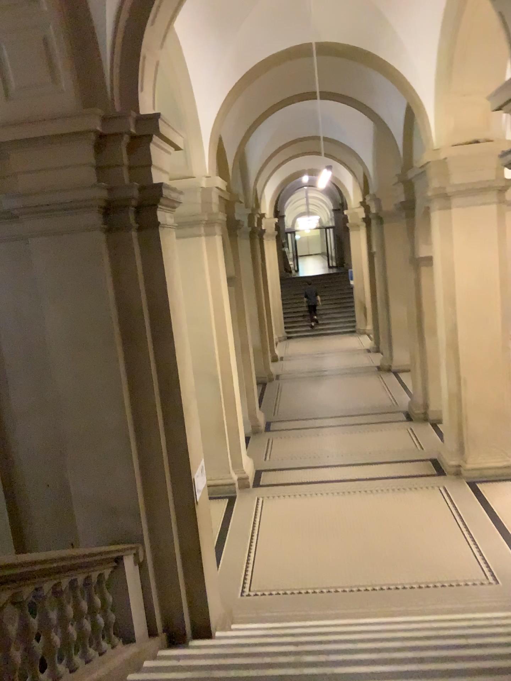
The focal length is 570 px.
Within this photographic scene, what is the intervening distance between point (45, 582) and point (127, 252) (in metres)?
2.37

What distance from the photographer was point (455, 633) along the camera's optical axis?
4145mm

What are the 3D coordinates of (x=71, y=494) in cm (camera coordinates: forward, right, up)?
(451, -146, -124)

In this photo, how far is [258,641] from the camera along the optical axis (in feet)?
14.4

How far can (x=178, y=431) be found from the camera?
4723 mm

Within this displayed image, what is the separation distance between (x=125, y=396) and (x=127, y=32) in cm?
268

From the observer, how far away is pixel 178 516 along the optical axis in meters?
4.73

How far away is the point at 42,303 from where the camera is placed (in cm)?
430

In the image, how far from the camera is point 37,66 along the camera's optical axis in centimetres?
391

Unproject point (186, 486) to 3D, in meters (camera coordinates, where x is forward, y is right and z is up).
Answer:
(4.79, -0.59, -1.25)

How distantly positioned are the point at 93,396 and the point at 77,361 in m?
0.29

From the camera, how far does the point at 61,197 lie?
4.09m

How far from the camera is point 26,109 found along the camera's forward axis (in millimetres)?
3982

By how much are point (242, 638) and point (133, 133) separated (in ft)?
13.0

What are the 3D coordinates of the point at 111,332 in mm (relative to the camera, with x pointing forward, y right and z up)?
(4266, -1085, 45)

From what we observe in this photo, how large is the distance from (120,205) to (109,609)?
292 centimetres

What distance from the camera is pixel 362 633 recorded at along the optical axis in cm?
437

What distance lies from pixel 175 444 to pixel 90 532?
37.3 inches
